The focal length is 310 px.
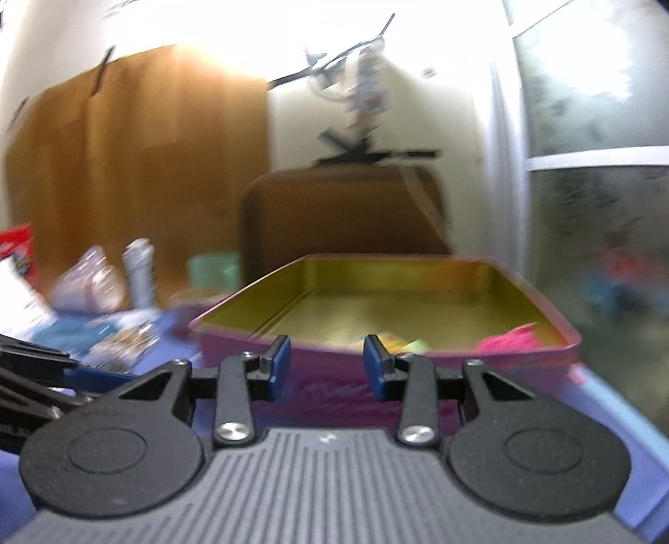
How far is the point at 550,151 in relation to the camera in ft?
1.28

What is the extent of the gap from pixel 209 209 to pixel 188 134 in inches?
6.05

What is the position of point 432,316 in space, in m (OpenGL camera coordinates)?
(0.147, -0.067, -0.405)

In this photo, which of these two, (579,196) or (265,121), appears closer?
(579,196)

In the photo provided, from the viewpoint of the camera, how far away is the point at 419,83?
0.51 metres

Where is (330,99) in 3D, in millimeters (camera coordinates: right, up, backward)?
(10, 306, -508)

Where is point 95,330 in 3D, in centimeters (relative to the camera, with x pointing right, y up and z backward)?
(-30.0, -8.3, -32.0)

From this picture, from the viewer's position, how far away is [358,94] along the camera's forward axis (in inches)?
17.41

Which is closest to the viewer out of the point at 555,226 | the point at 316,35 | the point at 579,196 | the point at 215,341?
the point at 215,341

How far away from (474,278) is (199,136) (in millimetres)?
537

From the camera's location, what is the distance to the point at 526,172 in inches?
18.12

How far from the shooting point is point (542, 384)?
15.4 centimetres

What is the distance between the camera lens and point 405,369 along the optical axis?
92 mm

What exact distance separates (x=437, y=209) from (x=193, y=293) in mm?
431

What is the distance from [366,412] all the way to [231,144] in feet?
1.63

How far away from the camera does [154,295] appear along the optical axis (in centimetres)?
48.2

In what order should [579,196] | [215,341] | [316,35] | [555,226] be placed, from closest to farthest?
[215,341], [579,196], [555,226], [316,35]

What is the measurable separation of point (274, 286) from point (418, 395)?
34.2 cm

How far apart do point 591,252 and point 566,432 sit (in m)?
0.45

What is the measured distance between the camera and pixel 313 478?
4.4 centimetres

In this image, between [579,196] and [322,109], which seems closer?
[579,196]

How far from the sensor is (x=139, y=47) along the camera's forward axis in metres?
0.45

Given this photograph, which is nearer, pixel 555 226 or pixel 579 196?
pixel 579 196
